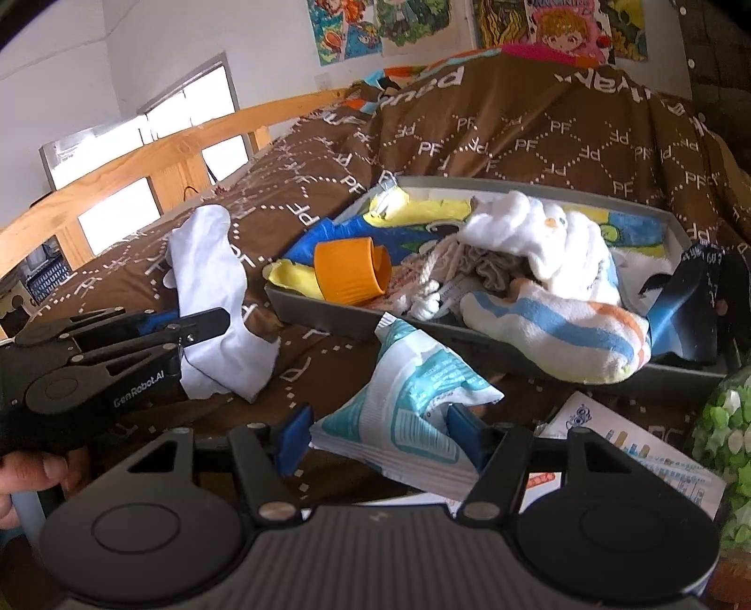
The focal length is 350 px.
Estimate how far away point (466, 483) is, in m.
0.115
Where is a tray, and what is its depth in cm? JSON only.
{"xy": [357, 324], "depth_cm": 24.2}
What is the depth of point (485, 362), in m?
0.208
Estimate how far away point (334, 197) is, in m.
0.419
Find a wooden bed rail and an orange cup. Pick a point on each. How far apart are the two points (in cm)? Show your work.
Wooden bed rail: pixel (155, 159), depth: about 44.3 cm
Orange cup: pixel (350, 272), depth: about 22.9 cm
Gap across the image: about 43.0 cm
Depth gap = 44.3 - 22.9 = 21.4 cm
Straight-line distance = sqrt(gap across the image^2 + depth gap^2) = sqrt(43.0^2 + 21.4^2) = 48.0 cm
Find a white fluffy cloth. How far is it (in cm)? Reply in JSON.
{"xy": [531, 234], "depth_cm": 17.8}
